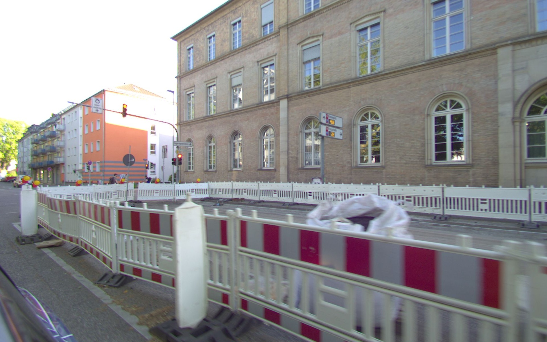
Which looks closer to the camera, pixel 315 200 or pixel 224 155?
pixel 315 200

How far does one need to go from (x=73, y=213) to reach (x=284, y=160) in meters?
12.1

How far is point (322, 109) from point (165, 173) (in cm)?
3468

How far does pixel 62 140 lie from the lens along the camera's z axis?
167ft

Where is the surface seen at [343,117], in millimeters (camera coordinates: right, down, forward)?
(3688, -2559, 14210)

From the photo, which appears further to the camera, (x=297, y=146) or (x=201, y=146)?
(x=201, y=146)

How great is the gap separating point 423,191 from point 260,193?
25.8 ft

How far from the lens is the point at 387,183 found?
12739 millimetres

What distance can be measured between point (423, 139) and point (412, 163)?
1.06m

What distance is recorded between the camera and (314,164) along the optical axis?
61.3ft

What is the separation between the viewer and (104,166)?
3639 centimetres

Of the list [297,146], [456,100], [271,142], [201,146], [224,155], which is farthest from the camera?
[201,146]

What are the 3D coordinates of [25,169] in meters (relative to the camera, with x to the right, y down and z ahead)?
(-68.41, -0.20, 79.64)

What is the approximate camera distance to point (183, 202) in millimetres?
17372

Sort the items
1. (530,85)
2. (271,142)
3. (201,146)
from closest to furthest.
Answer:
(530,85) → (271,142) → (201,146)

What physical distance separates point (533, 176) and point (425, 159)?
3.34 meters

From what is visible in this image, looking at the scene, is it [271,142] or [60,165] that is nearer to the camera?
[271,142]

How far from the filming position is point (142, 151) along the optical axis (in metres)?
39.9

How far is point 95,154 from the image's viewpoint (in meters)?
38.7

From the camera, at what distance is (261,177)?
60.4ft

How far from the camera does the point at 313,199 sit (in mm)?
12960

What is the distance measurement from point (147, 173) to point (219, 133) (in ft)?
76.7

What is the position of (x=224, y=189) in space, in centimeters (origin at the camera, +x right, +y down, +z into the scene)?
(-266, 112, 1712)
